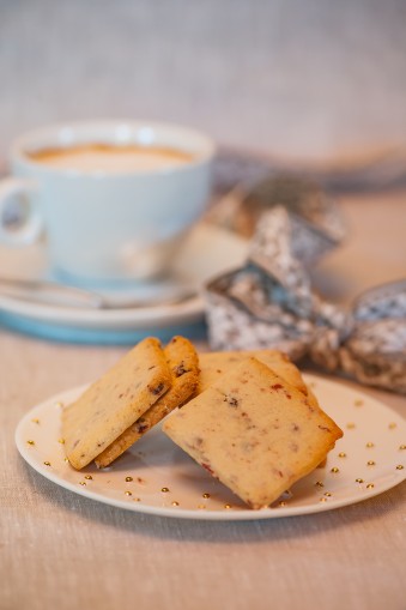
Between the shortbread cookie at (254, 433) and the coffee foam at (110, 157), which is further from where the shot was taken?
the coffee foam
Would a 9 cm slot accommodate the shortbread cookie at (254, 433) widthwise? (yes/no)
yes
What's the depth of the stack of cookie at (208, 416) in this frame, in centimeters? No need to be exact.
53 cm
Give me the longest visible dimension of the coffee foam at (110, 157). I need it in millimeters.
90 mm
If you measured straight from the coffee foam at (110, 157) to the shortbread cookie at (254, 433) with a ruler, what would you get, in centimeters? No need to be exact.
30 cm
